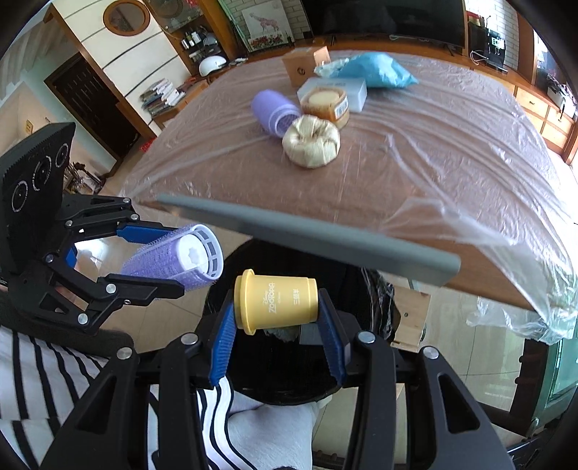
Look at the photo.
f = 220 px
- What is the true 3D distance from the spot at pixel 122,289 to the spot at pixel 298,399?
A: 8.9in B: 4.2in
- A
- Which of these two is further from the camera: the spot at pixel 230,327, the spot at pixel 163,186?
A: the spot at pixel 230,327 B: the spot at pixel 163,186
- B
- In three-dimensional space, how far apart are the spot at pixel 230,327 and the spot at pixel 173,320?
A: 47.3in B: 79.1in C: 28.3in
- A
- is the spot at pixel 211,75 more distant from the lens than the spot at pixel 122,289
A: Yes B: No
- A
